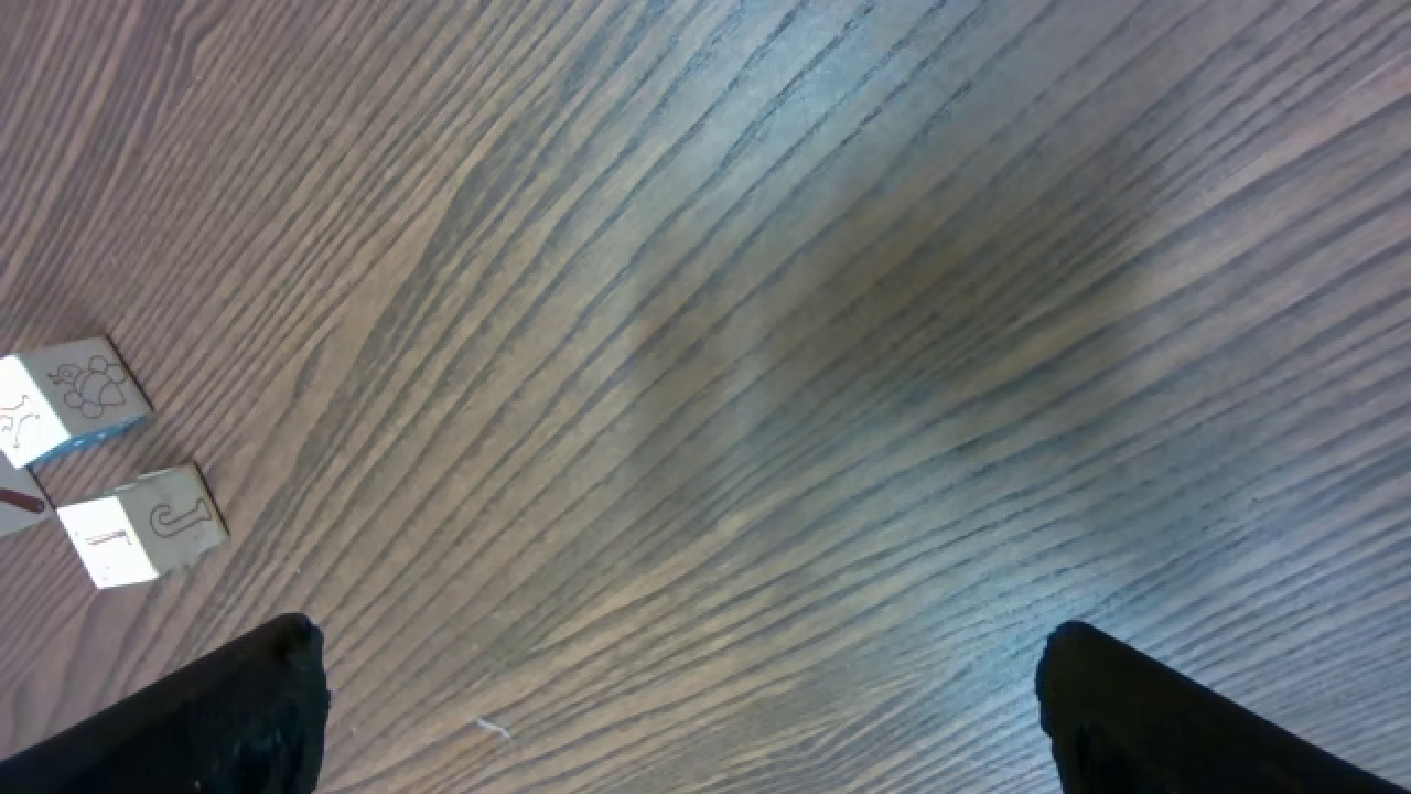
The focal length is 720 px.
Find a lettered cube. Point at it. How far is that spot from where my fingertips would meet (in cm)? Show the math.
Where the fingertips would meet: at (697, 656), depth ≈ 9.5 cm
Lettered cube: at (144, 528), depth ≈ 23.3 cm
Ahead = object depth − fingertip depth = 23.3 − 9.5 = 13.8 cm
Right of the fingertips ≈ -18.3 cm
Down from the fingertips ≈ 0.9 cm
Straight-line distance = √(ahead² + right² + down²) = √(13.8² + (-18.3)² + 0.9²) = 22.9 cm
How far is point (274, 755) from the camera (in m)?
0.083
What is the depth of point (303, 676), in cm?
8.9
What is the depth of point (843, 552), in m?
0.199
